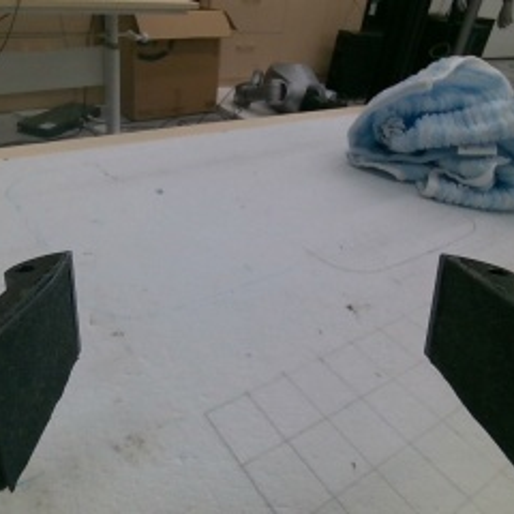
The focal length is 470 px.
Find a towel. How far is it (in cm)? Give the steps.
Position in the image: (461, 138)
Opposite edges: (449, 202), (498, 72)
Span in pixels = √((498 − 449)² + (202 − 72)²) = 139 px
True span ≈ 10.4 cm
Distance from the camera = focal length × true span ÷ span in pixels = 470 × 10.4 ÷ 139 = 35.2 cm
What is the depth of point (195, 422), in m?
0.168
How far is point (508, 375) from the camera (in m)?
0.074
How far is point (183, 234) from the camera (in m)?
0.277
